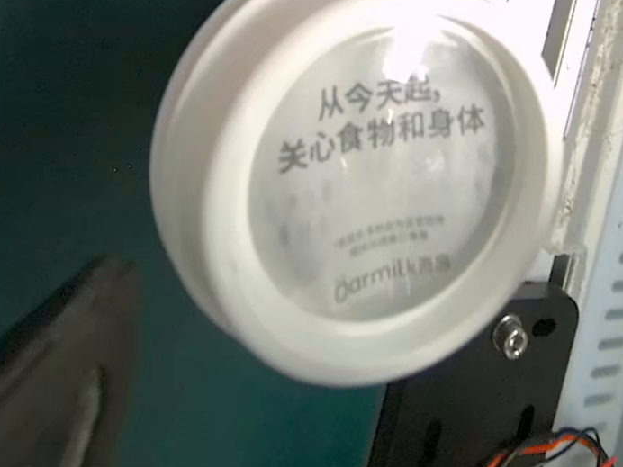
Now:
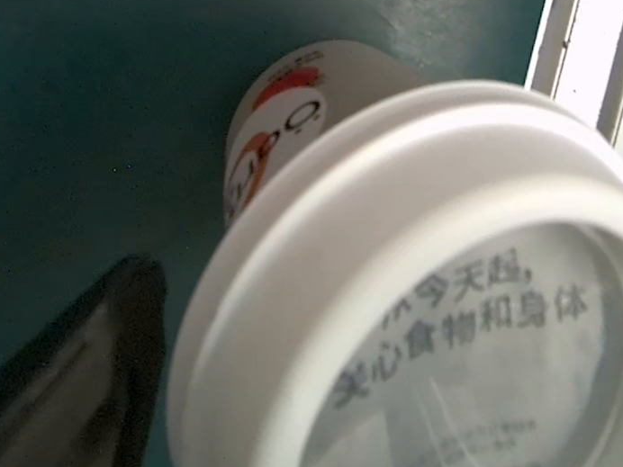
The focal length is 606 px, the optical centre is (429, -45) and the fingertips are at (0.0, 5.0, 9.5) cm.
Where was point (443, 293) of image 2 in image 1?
[368, 100]
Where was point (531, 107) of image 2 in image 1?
out of view
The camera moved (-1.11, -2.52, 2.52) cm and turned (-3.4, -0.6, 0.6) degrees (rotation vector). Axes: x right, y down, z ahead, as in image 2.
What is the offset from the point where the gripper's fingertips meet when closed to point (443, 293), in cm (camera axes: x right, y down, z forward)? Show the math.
Same point in image 1: (368, 100)
Lens distortion: small
Without the rotation = (368, 100) rotated by (3.4, 0.6, -0.6) degrees = (376, 63)
Disparity in y = 63 − 293 = -230 px
Pixels from centre = 63 − (-45) = 108 px
Depth = (focal length × move down − pixels from centre × move ahead) ÷ disparity = (606 × (-2.52) − 108 × 2.52) ÷ (-230) = (-1527.12 − 272.16) ÷ (-230) = -1799.28 ÷ (-230) = 7.8 cm
Right of the camera ≈ 0.2 cm
Down from the camera ≈ 4.1 cm
Offset = (right, down, depth) − fingertips = (0.2, 4.1, 7.8) − (0.0, 5.0, 9.5) = (0.2, -0.9, -1.7) cm
If I closed now, would that point be between the fingertips? maybe
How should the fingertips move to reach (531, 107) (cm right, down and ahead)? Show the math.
Same point in image 1: out of view, so can't triangulate
Estimated depth ≈ 7.7 cm
Right of the camera = (x − centre x) × depth ÷ focal length = (531 − 429) × 7.7 ÷ 606 = 1.3 cm
Down from the camera = (y − centre y) × depth ÷ focal length = (107 − (-45)) × 7.7 ÷ 606 = 1.9 cm
Offset = (right, down, depth) − fingertips = (1.3, 1.9, 7.7) − (0.0, 5.0, 9.5) = (1.3, -3.1, -1.8) cm
If I closed now, would that point be between the fingertips? no
